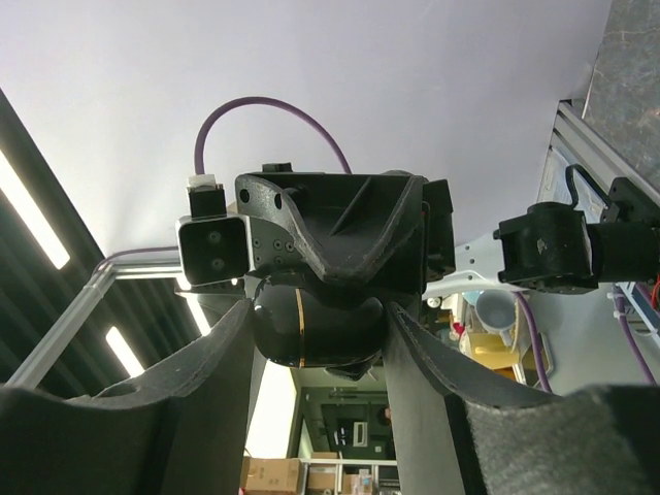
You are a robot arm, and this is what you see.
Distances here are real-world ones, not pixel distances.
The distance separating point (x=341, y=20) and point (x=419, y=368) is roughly 61.2 centimetres.
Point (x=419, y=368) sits 8.7 centimetres from the camera.
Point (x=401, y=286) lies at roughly 20.0 centimetres from the camera.
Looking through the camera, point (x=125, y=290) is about 282.0 centimetres away.
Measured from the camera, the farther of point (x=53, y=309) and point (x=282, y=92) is point (x=53, y=309).
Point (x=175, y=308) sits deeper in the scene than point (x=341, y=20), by 282.5 centimetres.
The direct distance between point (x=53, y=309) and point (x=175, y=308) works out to 109.1 centimetres.
